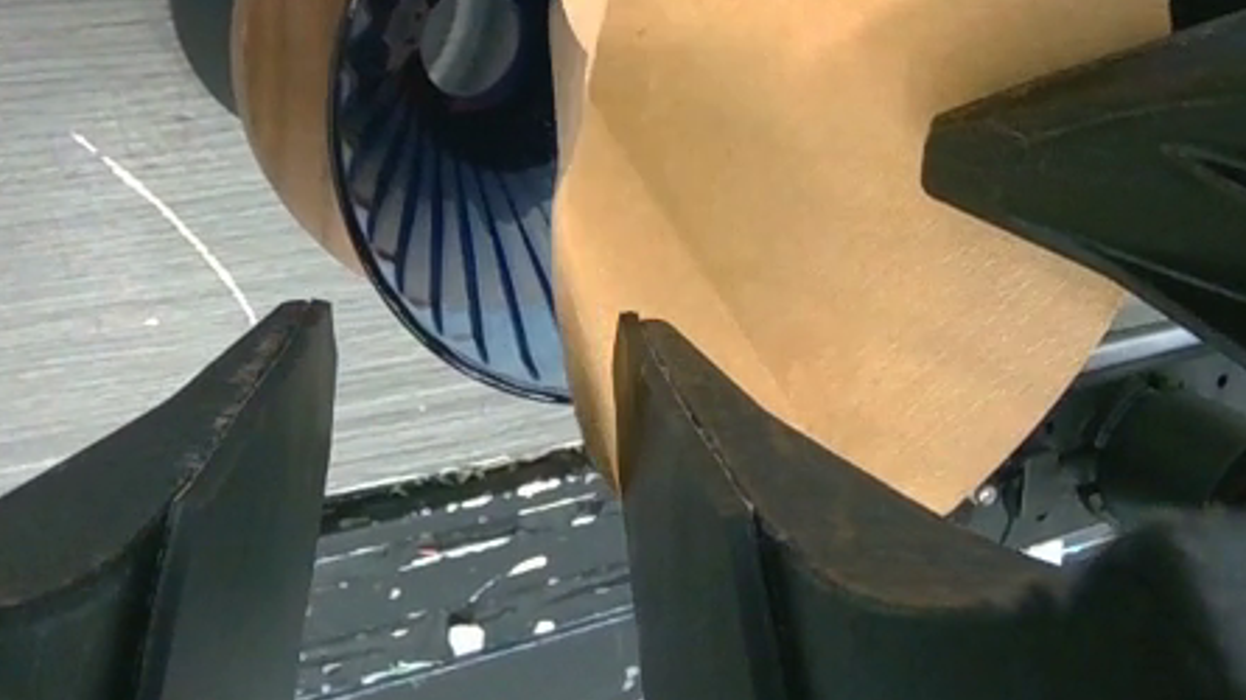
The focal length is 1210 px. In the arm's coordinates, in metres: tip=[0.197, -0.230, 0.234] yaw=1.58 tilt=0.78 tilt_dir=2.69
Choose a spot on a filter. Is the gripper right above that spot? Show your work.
Filter: at (813, 51)
Where the gripper would land: (394, 289)
Gap right in the picture ~ 0.045 m
Gap up in the picture ~ 0.035 m
Picture right, in the arm's axes = (cos(yaw), sin(yaw)) = (cos(1.58), sin(1.58)) = (-0.009, 1.000)
Picture up, in the arm's axes = (-sin(yaw), cos(yaw)) = (-1.000, -0.009)
Move = gap right * picture right + gap up * picture up = 0.045 * (-0.009, 1.000) + 0.035 * (-1.000, -0.009) = (-0.035, 0.045) m
Goal = tip + move = (0.197, -0.230) + (-0.035, 0.045) = (0.162, -0.185) m
Length of the move = sqrt((-0.035)**2 + 0.045**2) = 0.057 m
Lined up (within 0.02 m)? 0.057 >= 0.02, so no
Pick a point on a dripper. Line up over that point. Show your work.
Dripper: at (460, 135)
Where the gripper would land: (394, 289)
Gap right in the picture ~ 0.035 m
Gap up in the picture ~ 0.012 m
Picture right, in the arm's axes = (cos(yaw), sin(yaw)) = (cos(1.58), sin(1.58)) = (-0.009, 1.000)
Picture up, in the arm's axes = (-sin(yaw), cos(yaw)) = (-1.000, -0.009)
Move = gap right * picture right + gap up * picture up = 0.035 * (-0.009, 1.000) + 0.012 * (-1.000, -0.009) = (-0.012, 0.035) m
Goal = tip + move = (0.197, -0.230) + (-0.012, 0.035) = (0.185, -0.195) m
Length of the move = sqrt((-0.012)**2 + 0.035**2) = 0.037 m
Lined up before moving (within 0.02 m)? 0.037 >= 0.02, so no
